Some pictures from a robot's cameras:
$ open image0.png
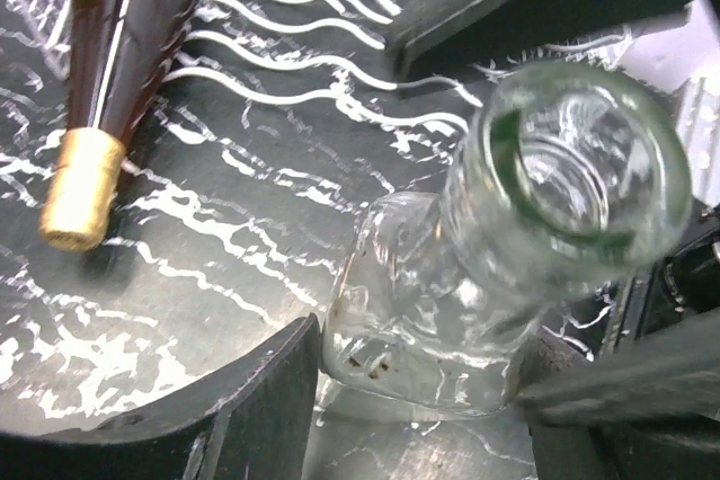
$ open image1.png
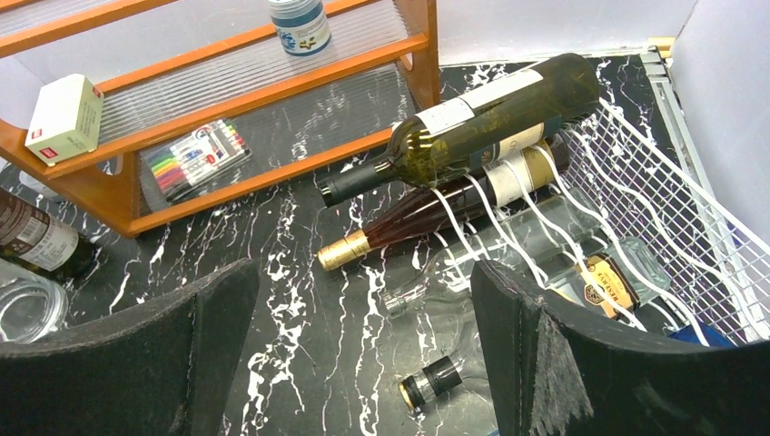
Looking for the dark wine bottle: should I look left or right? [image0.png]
left
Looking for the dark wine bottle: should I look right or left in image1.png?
right
